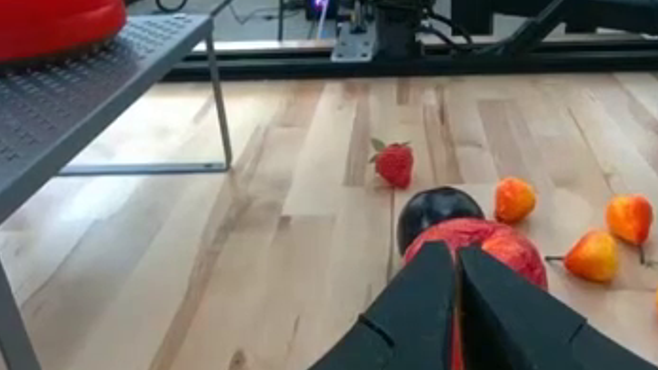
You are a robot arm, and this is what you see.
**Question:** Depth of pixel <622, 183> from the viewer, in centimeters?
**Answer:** Approximately 51.8 cm.

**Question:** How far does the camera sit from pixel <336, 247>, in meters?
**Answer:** Approximately 0.470 m.

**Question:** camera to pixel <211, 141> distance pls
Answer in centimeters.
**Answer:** Approximately 64.4 cm.

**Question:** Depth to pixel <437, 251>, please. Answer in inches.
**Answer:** Approximately 3.9 in.

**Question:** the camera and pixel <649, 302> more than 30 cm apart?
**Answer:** Yes.

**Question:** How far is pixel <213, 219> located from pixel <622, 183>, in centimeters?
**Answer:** Approximately 35.5 cm.

